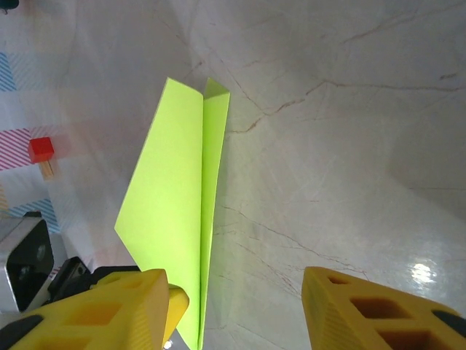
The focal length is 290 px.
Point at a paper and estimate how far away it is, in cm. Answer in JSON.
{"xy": [165, 216], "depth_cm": 16.8}
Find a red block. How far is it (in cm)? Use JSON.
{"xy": [41, 149], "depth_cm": 49.6}
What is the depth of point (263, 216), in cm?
16.7
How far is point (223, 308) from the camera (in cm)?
22.4
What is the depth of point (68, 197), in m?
0.509
